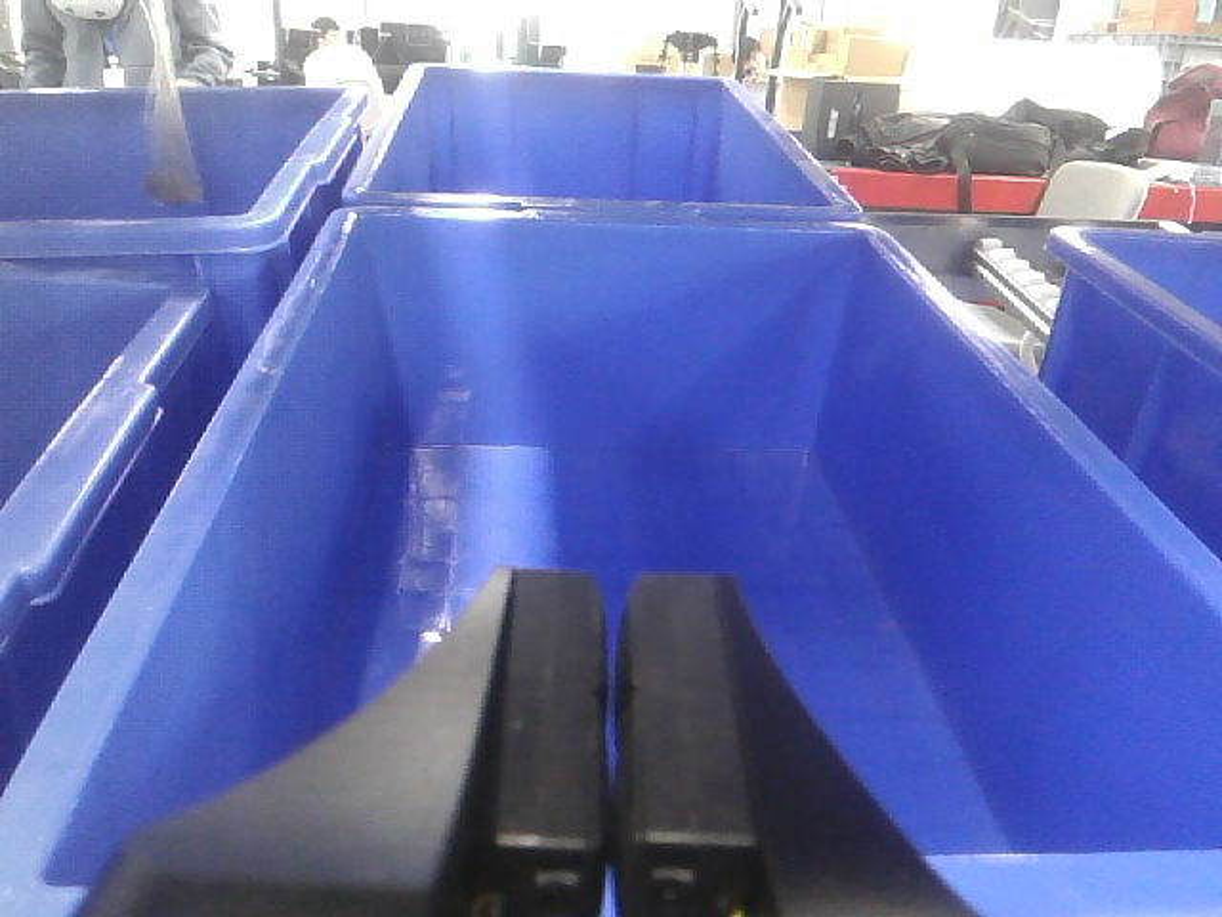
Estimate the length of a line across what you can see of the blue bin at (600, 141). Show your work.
True size ≈ 34.5 cm
Endpoints: (375, 134), (804, 149)
Apparent size = √((804 - 375)² + (149 - 134)²) = 429 px
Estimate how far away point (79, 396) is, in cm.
49.1
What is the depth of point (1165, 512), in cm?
33.9
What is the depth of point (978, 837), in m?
0.407
